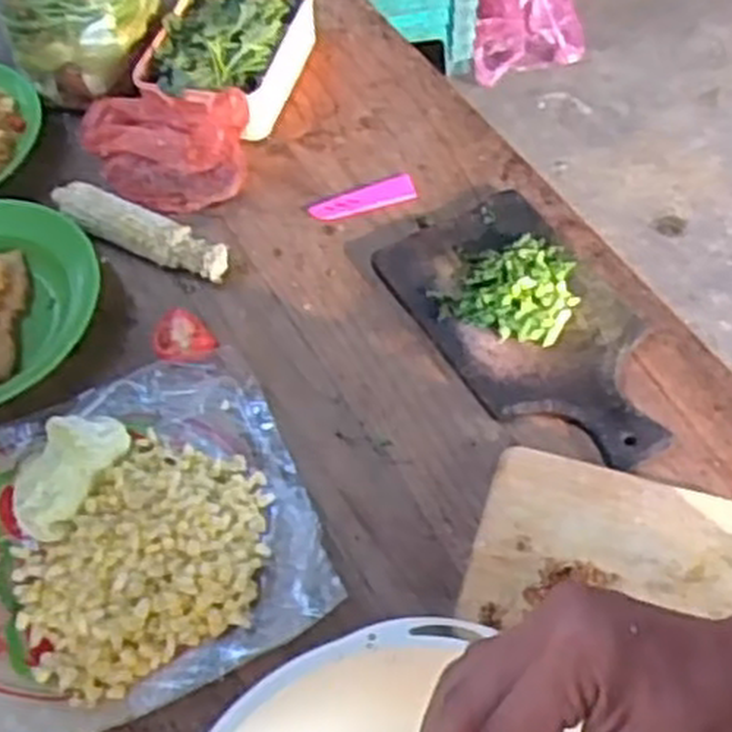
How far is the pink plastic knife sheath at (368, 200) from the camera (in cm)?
83.0
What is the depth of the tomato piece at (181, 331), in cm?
73.9
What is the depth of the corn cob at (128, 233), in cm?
80.5
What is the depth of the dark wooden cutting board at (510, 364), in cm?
73.3
